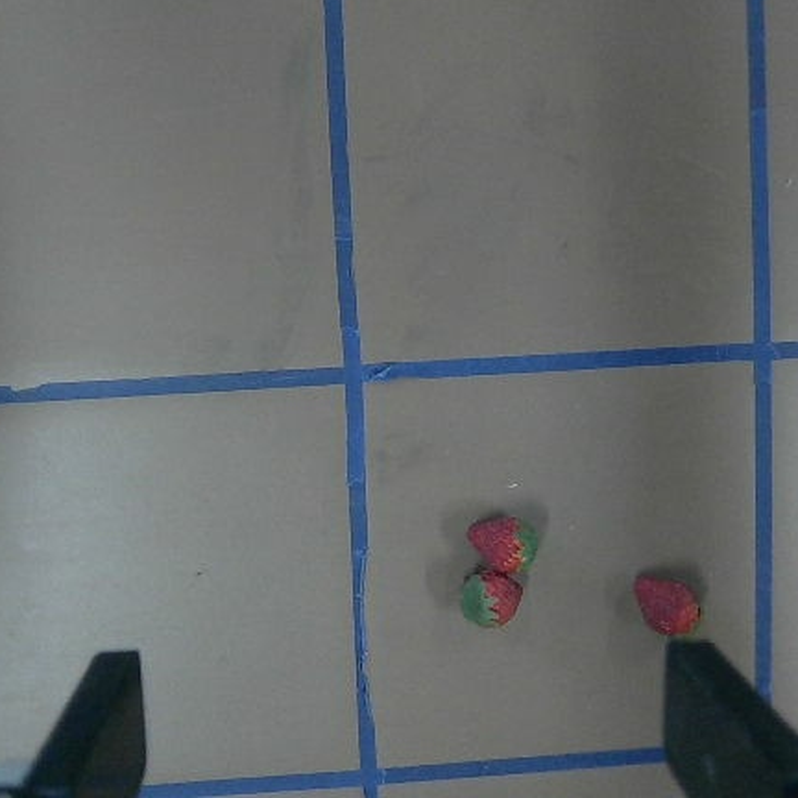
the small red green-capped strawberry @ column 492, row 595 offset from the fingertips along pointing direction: 30.0 centimeters
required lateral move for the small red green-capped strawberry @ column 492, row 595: right
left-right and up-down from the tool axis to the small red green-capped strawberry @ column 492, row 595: 7.1 centimeters right; 10.4 centimeters down
